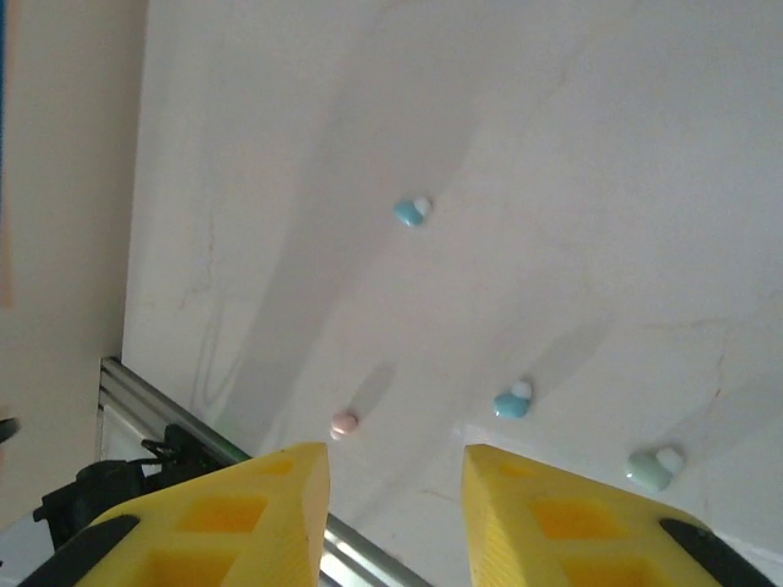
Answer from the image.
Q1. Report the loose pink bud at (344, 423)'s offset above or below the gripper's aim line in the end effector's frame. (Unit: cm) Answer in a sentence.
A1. The up/down offset of the loose pink bud at (344, 423) from the tool axis, in gripper coordinates, is 19.1 centimetres down.

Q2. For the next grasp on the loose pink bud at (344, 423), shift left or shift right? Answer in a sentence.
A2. To line up with the loose pink bud at (344, 423), the gripper must shift left.

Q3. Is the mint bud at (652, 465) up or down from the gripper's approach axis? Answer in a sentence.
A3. For pointing at the mint bud at (652, 465), the required vertical shift in gripper coordinates is down.

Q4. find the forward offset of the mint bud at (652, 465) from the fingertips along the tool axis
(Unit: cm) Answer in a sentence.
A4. Only counting the approach direction, the mint bud at (652, 465) is forward of the fingertip plane by 11.5 centimetres.

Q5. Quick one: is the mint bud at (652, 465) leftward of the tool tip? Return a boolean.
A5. false

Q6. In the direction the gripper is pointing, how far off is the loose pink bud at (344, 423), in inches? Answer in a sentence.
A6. Only counting the approach direction, the loose pink bud at (344, 423) is forward of the fingertip plane by 8.8 inches.

